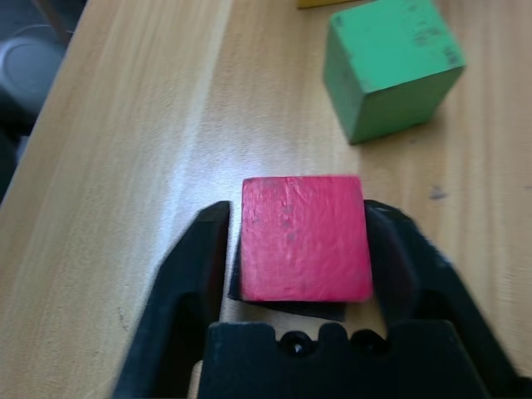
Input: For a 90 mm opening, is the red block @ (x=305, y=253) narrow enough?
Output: Yes
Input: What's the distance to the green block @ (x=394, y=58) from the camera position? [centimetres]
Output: Roughly 12.3 cm
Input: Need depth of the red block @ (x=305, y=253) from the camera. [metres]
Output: Roughly 0.106 m
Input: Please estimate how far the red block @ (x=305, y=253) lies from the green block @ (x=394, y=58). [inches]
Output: Roughly 3.2 in
